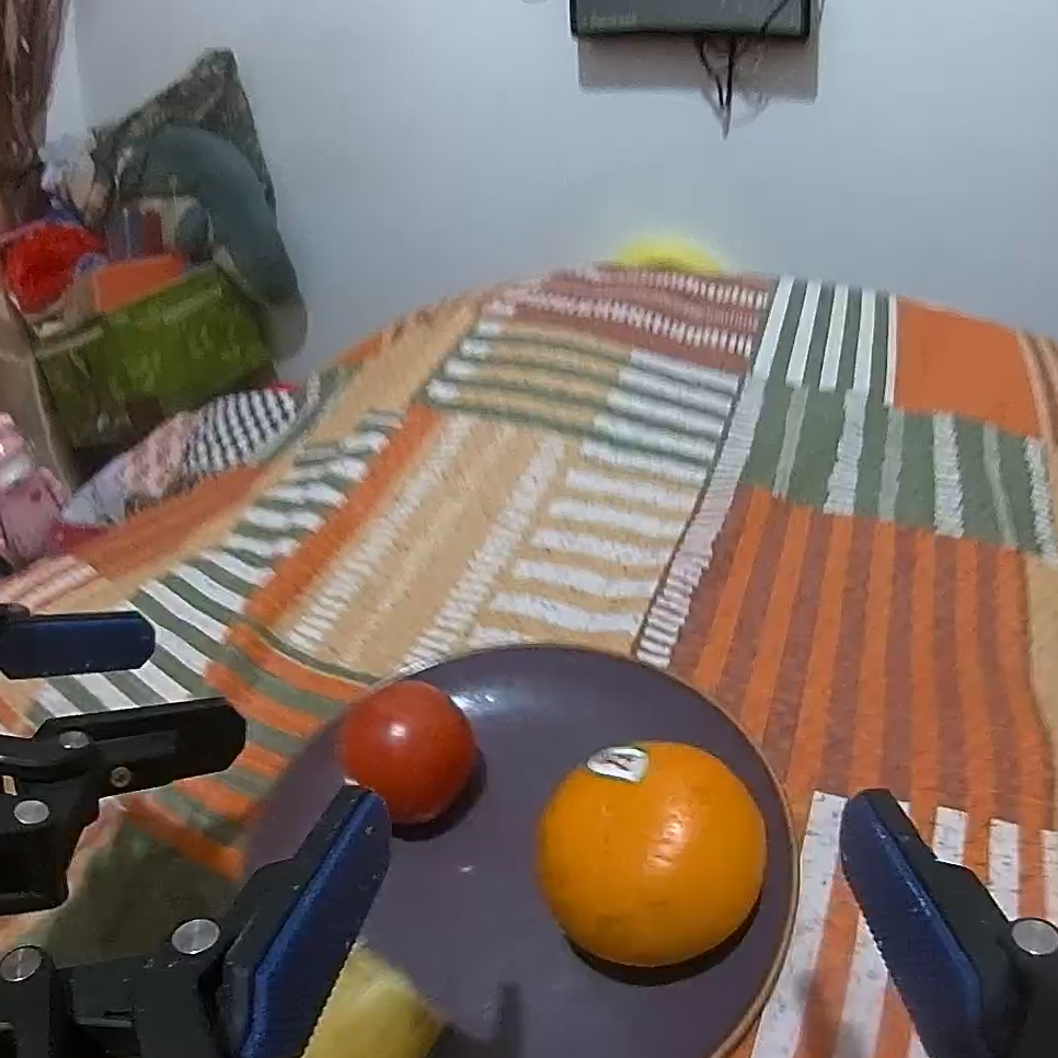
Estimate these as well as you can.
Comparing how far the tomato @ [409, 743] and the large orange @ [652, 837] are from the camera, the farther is the tomato.
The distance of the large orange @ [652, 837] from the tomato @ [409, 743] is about 4 inches.
